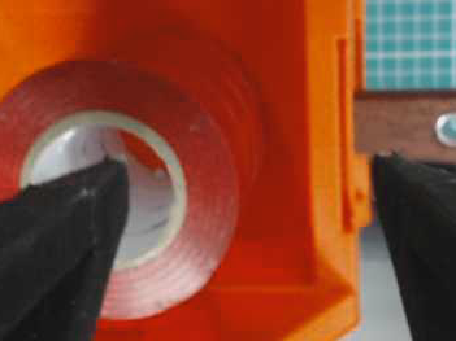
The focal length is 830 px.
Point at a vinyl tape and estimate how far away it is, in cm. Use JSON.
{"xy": [105, 99], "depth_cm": 17.8}
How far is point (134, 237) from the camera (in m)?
0.199
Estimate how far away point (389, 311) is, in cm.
48.3
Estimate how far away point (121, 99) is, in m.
0.177
